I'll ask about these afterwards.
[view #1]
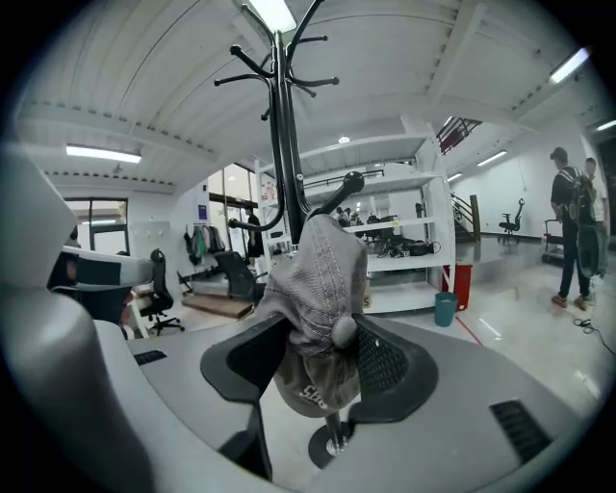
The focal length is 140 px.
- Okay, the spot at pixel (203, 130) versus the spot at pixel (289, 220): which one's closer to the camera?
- The spot at pixel (289, 220).
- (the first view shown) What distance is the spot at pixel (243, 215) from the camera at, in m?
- 5.36 m.
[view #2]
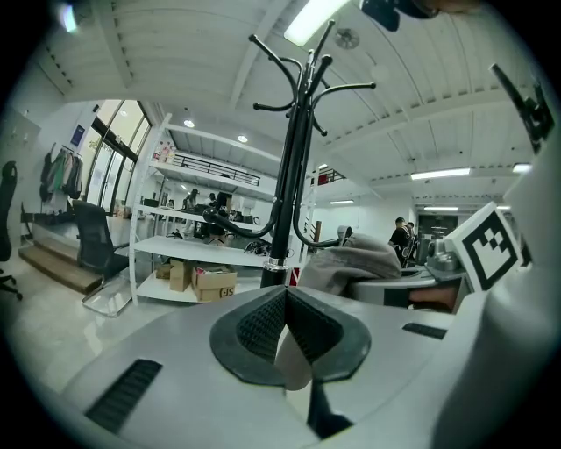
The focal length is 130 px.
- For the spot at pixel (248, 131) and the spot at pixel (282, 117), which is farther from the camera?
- The spot at pixel (248, 131).
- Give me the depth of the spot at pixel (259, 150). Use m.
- 1.35 m.
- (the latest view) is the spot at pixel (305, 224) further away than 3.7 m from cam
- Nope.
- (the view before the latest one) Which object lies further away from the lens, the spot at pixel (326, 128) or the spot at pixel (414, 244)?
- The spot at pixel (326, 128).
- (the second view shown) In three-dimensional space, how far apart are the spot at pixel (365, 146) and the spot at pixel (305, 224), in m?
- 2.01 m.
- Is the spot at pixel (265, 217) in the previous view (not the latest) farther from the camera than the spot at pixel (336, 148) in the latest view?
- Nope.
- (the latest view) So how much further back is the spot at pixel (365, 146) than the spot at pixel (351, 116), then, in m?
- 0.57 m.
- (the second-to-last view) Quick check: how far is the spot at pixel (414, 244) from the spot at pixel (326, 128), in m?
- 2.19 m.
